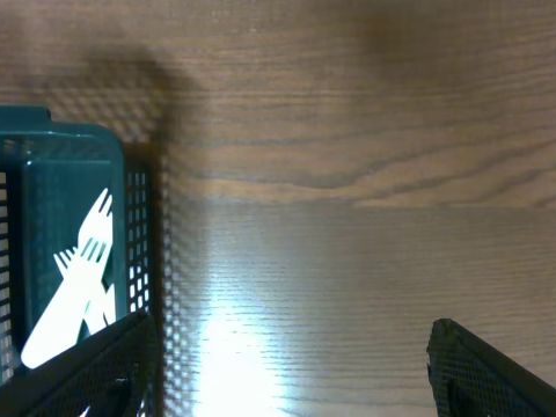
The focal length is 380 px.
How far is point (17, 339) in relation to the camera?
30.1 centimetres

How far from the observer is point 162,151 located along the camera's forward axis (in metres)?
0.296

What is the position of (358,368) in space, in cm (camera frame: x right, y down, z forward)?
(6.6, 13.0, 30.3)

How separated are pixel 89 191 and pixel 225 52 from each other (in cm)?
15.1

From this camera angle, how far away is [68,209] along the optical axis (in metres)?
0.298

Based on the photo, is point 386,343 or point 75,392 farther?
point 386,343

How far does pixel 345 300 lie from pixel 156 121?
205 millimetres

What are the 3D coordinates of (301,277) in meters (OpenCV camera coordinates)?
(0.019, 0.055, 0.300)

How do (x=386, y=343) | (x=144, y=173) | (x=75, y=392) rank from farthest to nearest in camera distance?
(x=386, y=343)
(x=144, y=173)
(x=75, y=392)

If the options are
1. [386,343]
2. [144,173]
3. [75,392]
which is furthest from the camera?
[386,343]

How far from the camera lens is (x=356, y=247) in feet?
0.973

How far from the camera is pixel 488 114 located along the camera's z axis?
0.286 m

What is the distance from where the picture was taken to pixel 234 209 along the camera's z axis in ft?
0.977

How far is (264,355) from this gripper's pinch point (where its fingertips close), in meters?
0.227

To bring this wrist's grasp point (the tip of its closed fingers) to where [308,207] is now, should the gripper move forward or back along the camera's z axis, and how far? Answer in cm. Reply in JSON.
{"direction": "forward", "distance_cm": 20.1}

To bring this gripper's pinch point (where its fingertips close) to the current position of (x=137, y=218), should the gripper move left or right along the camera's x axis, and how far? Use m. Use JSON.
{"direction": "left", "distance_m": 0.100}

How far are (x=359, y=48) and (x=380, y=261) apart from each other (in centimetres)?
16.7

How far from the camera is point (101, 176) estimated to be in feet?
0.970

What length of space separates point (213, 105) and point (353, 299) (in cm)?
18.8

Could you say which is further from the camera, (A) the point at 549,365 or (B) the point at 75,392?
(A) the point at 549,365

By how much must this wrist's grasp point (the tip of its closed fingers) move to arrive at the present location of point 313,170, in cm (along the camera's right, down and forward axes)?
(2.5, -6.4, 19.9)

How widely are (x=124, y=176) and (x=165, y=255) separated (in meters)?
0.099

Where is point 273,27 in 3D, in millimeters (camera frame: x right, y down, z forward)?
(-3, -139, 287)

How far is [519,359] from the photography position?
29.8 cm

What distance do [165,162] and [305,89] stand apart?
123mm

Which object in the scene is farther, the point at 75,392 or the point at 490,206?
the point at 490,206

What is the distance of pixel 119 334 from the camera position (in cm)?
7.9
